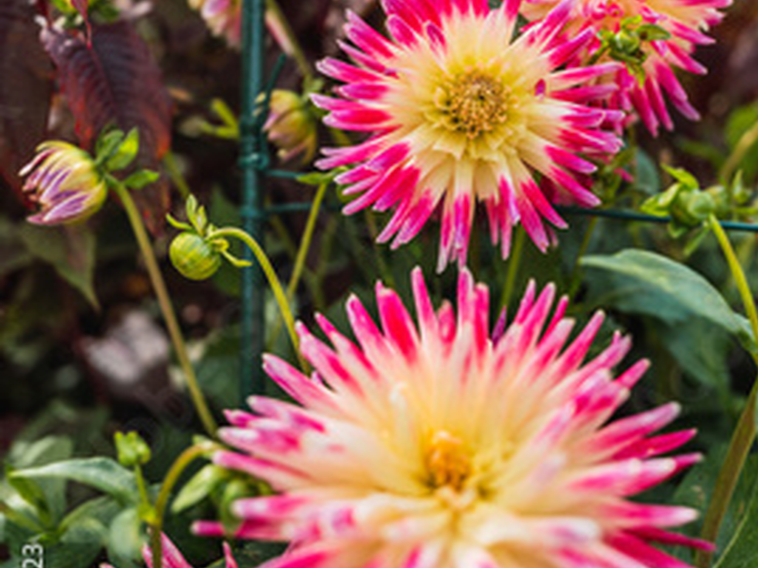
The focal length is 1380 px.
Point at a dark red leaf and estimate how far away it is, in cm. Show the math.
Location: (114, 94)
Edge pixels: (74, 32), (159, 219)
Size in pixels = √((159 − 74)² + (219 − 32)²) = 205 px
Real size ≈ 7.4 cm
Depth = focal length × real size ÷ size in pixels = 1380 × 7.4 ÷ 205 = 49.8 cm
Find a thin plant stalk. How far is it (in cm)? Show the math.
Location: (168, 309)
Edge pixels: (120, 185), (213, 436)
Size in pixels = √((213 − 120)² + (436 − 185)²) = 268 px
Real size ≈ 8.9 cm
Depth = focal length × real size ÷ size in pixels = 1380 × 8.9 ÷ 268 = 45.8 cm
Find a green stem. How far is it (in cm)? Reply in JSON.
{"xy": [719, 507], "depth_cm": 40.3}
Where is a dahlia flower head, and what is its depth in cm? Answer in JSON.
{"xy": [465, 527], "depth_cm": 33.9}
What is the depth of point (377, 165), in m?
0.416
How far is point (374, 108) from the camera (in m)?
0.415
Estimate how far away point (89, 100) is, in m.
0.493
